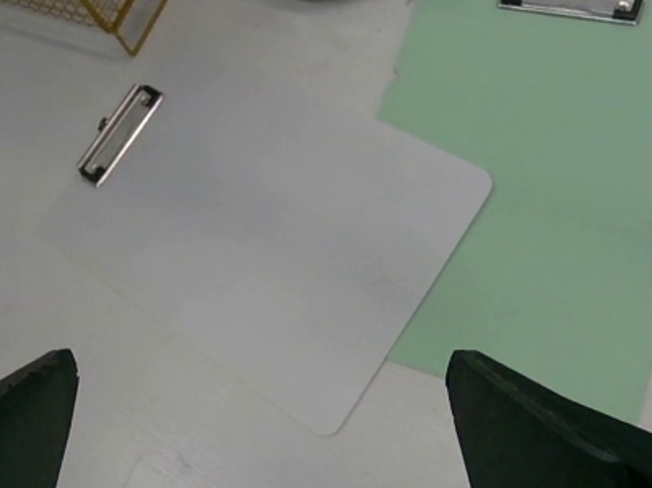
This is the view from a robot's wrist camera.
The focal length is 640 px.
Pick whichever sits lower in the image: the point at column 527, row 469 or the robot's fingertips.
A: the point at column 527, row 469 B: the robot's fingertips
A
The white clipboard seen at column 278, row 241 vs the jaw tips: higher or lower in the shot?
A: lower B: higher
B
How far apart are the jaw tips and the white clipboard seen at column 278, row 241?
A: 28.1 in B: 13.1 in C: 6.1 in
B
